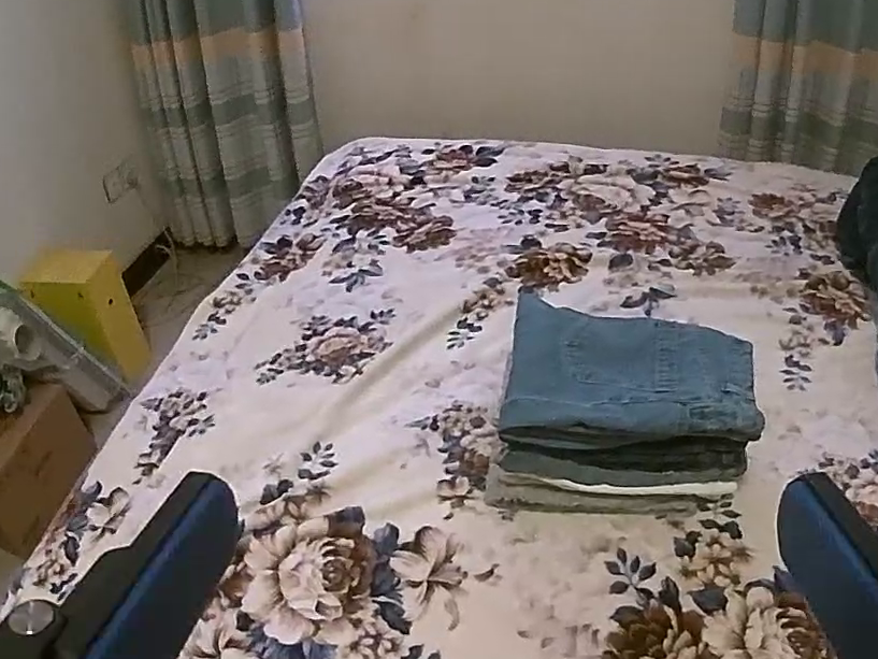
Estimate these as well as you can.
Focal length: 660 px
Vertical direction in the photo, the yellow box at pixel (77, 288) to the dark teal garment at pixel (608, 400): down.
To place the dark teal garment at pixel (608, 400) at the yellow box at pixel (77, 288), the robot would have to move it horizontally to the left in the image.
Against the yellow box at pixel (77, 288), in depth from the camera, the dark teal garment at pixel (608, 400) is closer.
